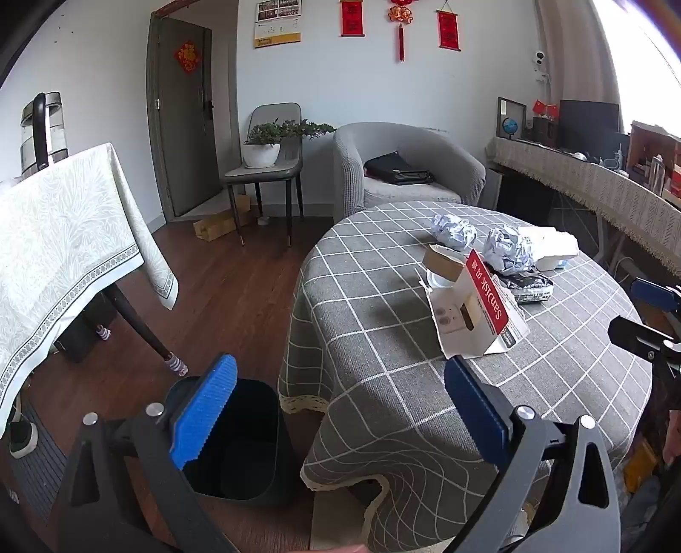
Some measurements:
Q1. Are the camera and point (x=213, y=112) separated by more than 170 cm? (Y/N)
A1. Y

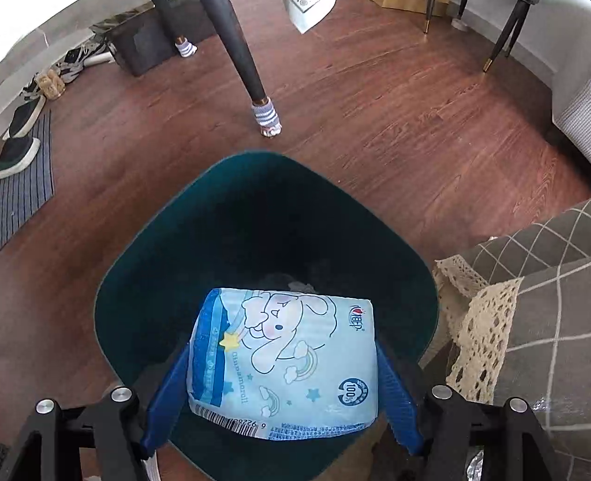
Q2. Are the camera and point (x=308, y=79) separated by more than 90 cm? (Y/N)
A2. N

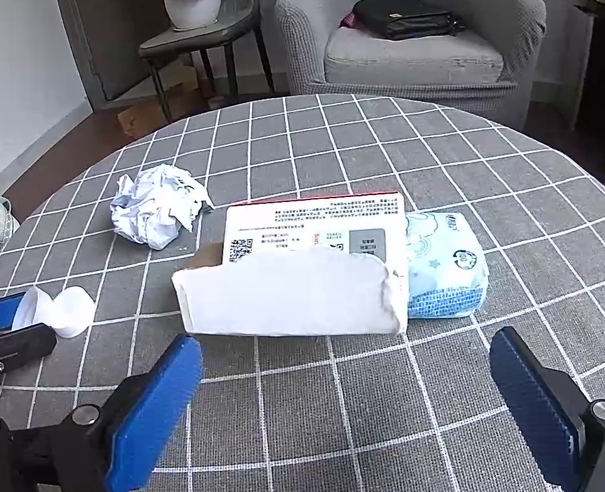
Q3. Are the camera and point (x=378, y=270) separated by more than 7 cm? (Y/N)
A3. Y

